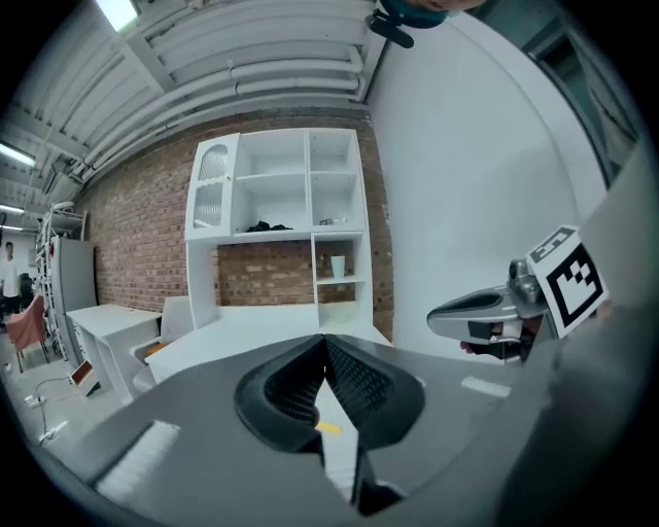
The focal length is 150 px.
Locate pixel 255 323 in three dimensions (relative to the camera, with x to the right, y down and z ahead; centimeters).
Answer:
(-46.1, 38.1, 86.6)

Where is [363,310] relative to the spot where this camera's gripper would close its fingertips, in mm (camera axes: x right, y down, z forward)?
(187, 231, 768)

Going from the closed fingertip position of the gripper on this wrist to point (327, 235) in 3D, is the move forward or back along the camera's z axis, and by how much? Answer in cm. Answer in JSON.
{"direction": "forward", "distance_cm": 69.4}

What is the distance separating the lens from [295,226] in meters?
1.018

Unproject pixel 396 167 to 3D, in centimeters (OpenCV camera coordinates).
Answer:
(49.9, -71.8, 101.6)

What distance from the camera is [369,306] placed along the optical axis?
823 mm

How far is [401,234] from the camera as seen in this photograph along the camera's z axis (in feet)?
3.547

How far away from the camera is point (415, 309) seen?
3.129 feet

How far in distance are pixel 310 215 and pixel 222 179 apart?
21.83 inches

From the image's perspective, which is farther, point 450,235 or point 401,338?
point 401,338

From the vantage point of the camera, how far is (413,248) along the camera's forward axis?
959 mm

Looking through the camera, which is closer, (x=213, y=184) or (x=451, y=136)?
(x=451, y=136)

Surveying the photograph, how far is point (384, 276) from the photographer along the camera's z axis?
3.921ft

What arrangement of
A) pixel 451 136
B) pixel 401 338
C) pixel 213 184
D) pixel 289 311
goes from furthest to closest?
pixel 401 338, pixel 289 311, pixel 213 184, pixel 451 136

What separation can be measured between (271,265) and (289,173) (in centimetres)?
62.4

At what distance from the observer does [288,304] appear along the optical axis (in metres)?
1.081

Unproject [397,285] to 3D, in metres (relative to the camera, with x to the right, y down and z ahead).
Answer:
(0.525, 0.185, 1.151)

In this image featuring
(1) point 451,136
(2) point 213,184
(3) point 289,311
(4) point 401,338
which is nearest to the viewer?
(1) point 451,136

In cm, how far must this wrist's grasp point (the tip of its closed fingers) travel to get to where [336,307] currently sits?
92.3

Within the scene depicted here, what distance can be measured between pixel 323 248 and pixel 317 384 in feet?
3.407

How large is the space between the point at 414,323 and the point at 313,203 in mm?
1091

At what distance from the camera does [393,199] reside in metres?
1.119

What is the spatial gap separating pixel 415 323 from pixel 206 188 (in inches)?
61.96

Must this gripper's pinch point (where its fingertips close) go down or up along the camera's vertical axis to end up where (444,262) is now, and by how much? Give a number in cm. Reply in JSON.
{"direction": "up", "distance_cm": 4.8}

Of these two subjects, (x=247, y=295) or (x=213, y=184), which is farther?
(x=247, y=295)

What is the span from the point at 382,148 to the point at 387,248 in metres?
0.894

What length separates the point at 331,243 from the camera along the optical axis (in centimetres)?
112.4
